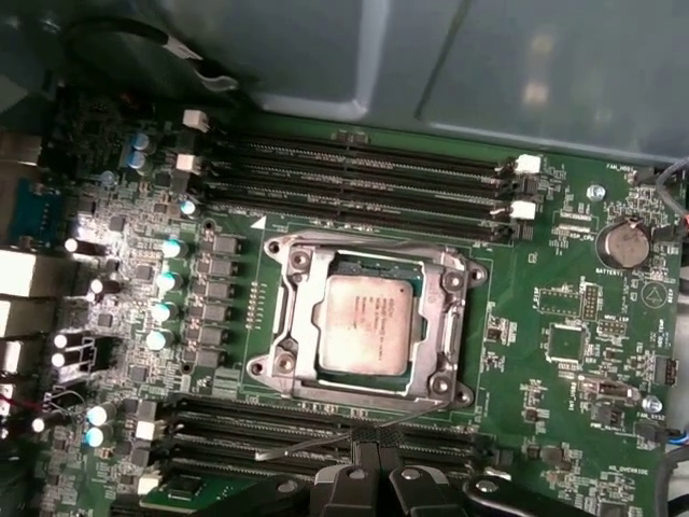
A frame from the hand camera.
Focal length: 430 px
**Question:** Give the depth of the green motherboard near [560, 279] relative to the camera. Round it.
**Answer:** 20 centimeters

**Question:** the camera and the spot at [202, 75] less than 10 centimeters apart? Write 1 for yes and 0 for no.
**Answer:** 0

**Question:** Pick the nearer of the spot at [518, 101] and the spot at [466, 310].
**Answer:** The spot at [518, 101]

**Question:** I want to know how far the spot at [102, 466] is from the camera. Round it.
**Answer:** 19 centimeters

